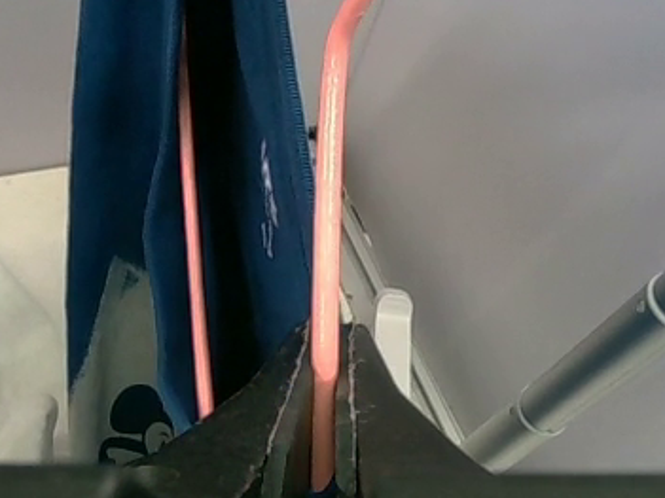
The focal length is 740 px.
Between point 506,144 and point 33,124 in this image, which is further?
point 33,124

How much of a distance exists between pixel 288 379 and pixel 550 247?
15.97 inches

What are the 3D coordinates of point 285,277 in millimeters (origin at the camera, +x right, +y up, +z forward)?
(-10, -6, 159)

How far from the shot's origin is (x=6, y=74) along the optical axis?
51.8 cm

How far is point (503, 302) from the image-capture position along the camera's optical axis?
1.784ft

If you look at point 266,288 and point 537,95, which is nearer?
point 266,288

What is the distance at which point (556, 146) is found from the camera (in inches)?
18.29

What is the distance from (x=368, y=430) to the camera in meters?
0.092

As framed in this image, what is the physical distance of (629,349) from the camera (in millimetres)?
244

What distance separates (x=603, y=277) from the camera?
0.451 m

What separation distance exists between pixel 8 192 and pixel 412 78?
0.325m

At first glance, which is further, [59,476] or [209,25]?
[209,25]

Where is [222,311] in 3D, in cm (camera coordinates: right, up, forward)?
(-2.8, -1.6, 18.9)

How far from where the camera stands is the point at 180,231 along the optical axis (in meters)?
0.189

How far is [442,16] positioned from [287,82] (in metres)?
0.429

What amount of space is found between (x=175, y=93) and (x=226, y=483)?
0.121 meters

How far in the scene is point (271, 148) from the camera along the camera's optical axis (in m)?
0.155
